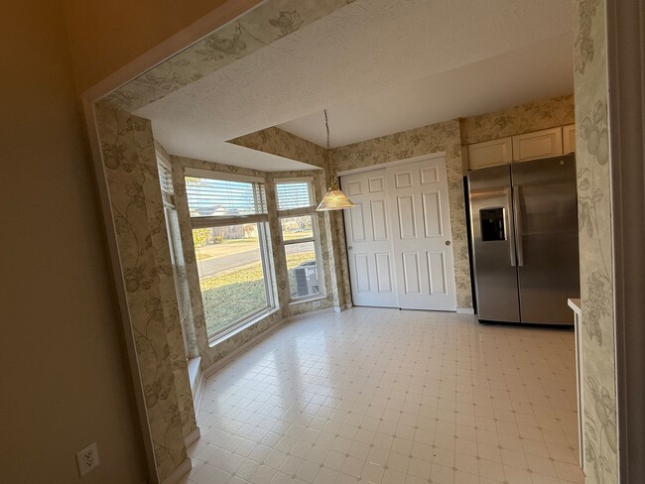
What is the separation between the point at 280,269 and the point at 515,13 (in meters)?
3.46

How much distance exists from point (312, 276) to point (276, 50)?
3.38 metres

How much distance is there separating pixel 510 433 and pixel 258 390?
1894mm

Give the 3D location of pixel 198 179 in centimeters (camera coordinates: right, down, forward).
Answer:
(-135, -69, 293)

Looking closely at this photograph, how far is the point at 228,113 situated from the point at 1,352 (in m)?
1.64

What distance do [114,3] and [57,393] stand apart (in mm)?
1704

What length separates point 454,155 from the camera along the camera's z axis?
3.41 metres

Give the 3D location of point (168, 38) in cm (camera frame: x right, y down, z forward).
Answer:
(-57, -76, 100)

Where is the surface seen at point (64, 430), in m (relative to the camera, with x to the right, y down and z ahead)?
(-1.16, 0.85, 1.21)

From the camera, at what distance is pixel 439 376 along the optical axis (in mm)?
2299

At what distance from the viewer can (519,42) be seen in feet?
4.66

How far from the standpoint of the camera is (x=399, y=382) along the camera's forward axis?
227cm

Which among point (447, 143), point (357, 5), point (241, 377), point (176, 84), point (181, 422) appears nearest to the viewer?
point (357, 5)

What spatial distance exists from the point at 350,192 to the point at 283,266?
1555 millimetres

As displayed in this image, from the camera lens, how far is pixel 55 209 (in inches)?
48.6

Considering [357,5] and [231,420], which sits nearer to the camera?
[357,5]

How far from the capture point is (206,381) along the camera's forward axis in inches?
105

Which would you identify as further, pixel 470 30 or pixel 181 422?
pixel 181 422

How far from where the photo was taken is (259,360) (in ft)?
9.73

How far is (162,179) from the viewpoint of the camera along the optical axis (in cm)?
240

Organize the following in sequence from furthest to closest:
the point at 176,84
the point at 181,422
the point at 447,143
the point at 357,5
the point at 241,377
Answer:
the point at 447,143
the point at 241,377
the point at 181,422
the point at 176,84
the point at 357,5

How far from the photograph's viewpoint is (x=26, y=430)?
1.10 meters

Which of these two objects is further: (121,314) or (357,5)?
(121,314)
